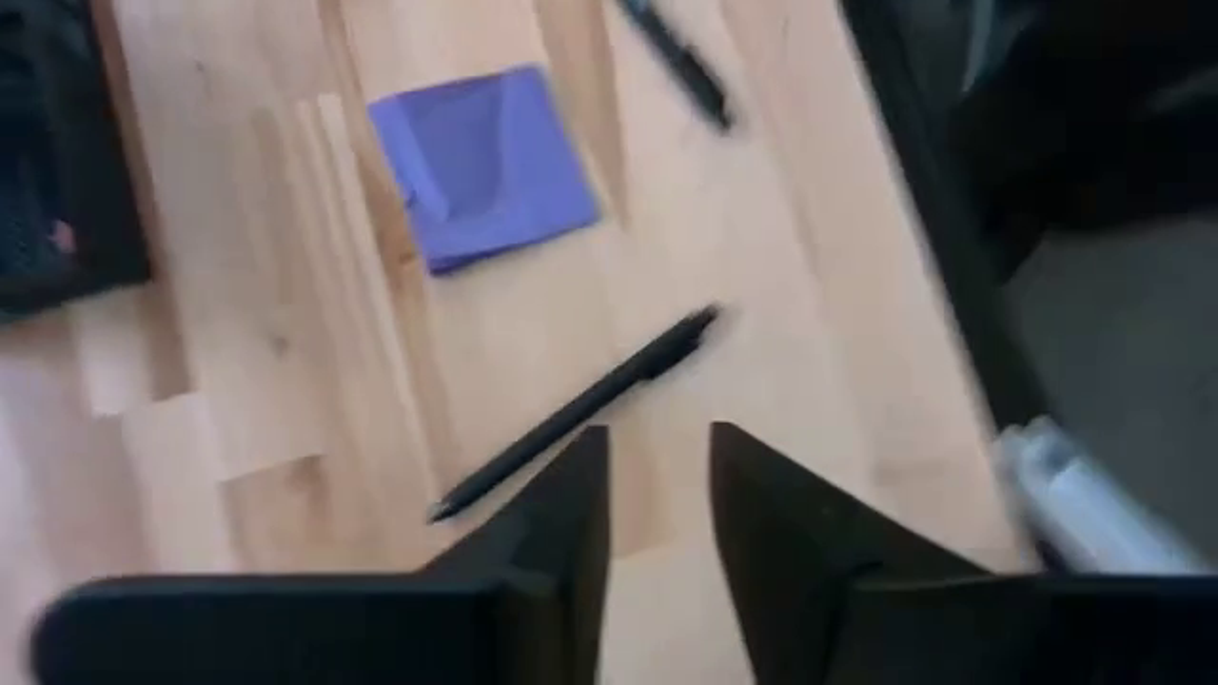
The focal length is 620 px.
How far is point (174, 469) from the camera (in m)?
0.253
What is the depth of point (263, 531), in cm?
25.1
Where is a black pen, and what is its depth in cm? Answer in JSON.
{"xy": [678, 341], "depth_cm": 25.7}
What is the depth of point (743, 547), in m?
0.088
